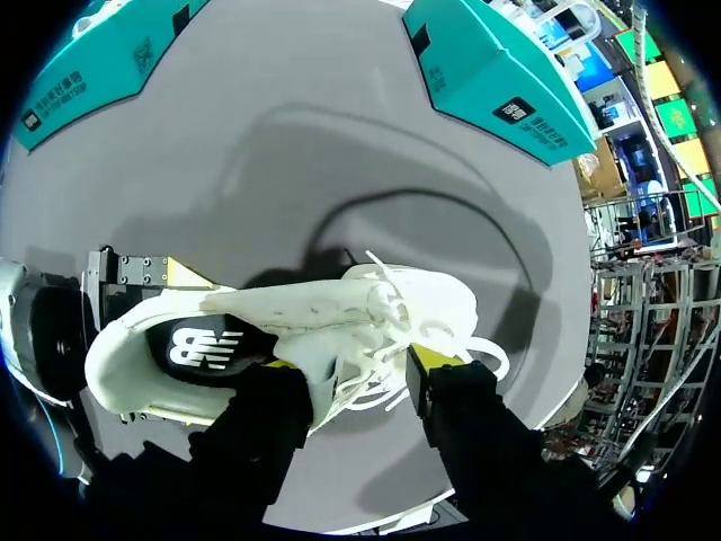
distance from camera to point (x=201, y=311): 13 centimeters
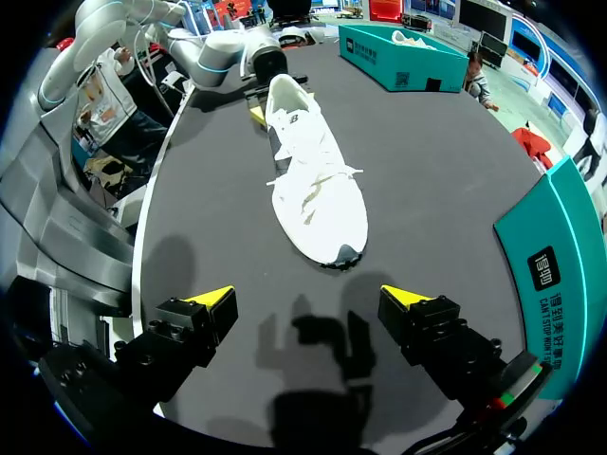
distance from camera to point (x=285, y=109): 30 centimeters
